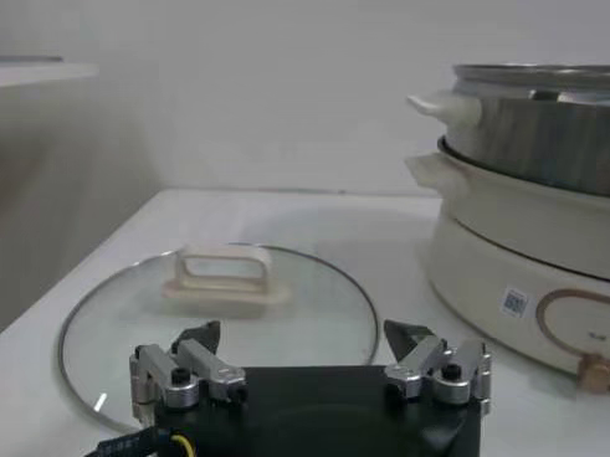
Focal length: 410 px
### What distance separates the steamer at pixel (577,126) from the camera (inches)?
10.4 inches

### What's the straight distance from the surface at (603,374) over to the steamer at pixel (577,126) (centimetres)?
17.2 centimetres

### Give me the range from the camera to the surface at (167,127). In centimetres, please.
68.5 centimetres

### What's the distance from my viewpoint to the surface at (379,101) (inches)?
26.0 inches

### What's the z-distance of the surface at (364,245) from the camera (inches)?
21.2 inches

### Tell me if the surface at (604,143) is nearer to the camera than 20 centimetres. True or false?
false

